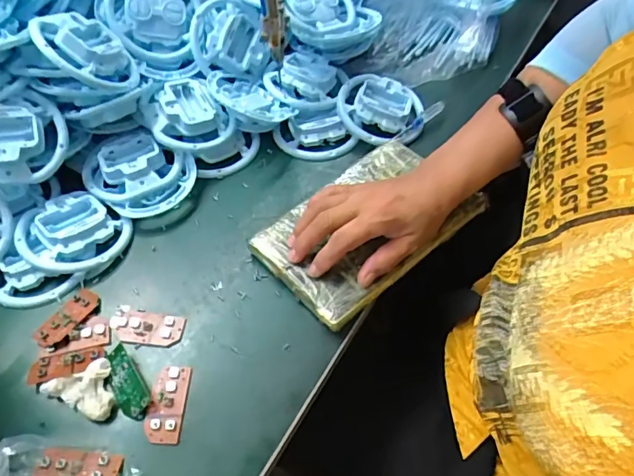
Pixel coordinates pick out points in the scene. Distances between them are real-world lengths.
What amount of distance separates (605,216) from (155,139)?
1.386 feet

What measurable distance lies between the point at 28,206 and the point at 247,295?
0.826 feet

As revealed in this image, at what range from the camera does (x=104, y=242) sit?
48.6 centimetres

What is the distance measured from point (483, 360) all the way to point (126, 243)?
1.137ft

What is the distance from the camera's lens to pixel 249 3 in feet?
1.918

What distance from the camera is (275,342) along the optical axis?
0.432 m

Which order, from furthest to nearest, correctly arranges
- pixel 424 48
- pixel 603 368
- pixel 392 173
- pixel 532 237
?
pixel 424 48 → pixel 392 173 → pixel 532 237 → pixel 603 368

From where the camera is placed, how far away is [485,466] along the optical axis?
42.6 centimetres

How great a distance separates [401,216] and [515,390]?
191mm

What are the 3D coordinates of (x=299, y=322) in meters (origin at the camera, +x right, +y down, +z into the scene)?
(-0.016, 0.076, 0.445)

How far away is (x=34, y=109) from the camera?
18.52 inches

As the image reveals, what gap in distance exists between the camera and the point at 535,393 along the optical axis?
0.786 ft

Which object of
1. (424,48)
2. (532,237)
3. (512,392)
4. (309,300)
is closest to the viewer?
(512,392)

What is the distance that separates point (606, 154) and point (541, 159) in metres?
0.047

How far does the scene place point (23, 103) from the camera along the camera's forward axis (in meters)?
0.472

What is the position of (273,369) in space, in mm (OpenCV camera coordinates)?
(-37, 112, 420)

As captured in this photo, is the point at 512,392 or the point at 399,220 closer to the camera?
the point at 512,392

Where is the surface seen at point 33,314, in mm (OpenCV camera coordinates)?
(-262, 71, 451)

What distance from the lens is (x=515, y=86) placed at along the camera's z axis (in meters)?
0.451

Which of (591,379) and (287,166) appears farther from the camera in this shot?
(287,166)

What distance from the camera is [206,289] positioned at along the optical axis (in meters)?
0.461

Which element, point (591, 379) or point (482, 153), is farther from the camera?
point (482, 153)

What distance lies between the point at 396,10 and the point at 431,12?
0.164ft
